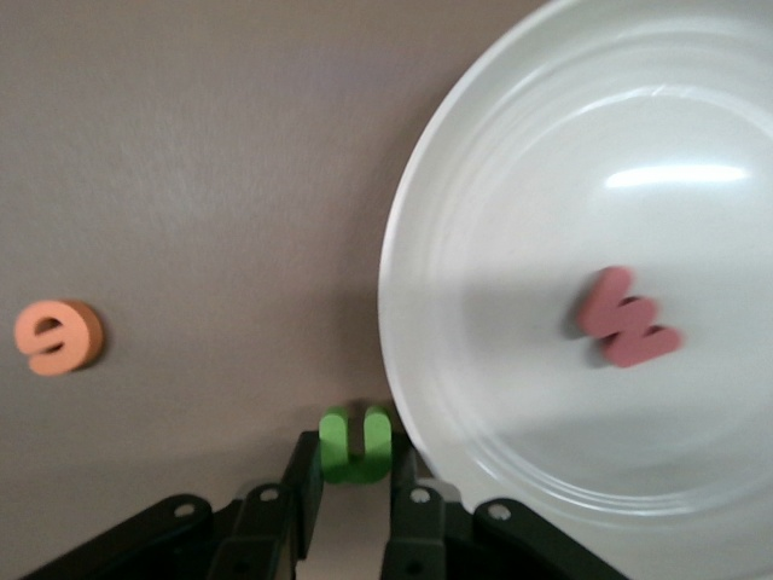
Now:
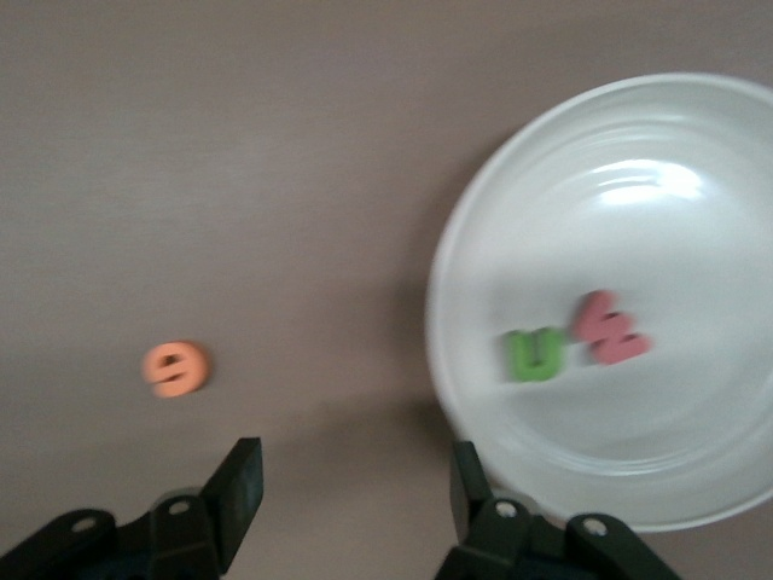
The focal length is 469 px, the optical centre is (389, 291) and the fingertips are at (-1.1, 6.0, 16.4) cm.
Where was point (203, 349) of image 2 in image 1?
[94, 314]
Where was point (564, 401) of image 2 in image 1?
[563, 417]
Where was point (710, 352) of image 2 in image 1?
[764, 352]
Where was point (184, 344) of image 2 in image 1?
[69, 306]
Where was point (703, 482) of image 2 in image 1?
[759, 528]
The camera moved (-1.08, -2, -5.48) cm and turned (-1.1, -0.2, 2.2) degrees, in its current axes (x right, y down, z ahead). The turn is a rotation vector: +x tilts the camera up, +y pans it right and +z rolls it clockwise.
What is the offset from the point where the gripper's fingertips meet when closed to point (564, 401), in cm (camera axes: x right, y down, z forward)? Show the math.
Match in image 1: (563, 417)
Lens distortion: small
Corrected for the turn = (563, 417) rotated by (1.1, 0.2, -2.2) degrees = (569, 401)
Shift in x = 569 − 564 = 5 px, too small to triangulate
Estimated depth ≈ 22.4 cm
Right of the camera = (x − centre x) × depth / focal length = (564 − 389) × 22.4 / 469 = 8.4 cm
Down from the camera = (y − centre y) × depth / focal length = (401 − 291) × 22.4 / 469 = 5.3 cm
Offset = (right, down, depth) − fingertips = (8.4, 5.3, 22.4) − (-1.1, 6.0, 16.4) = (9.5, -0.7, 6.0) cm
Between the fingers? no
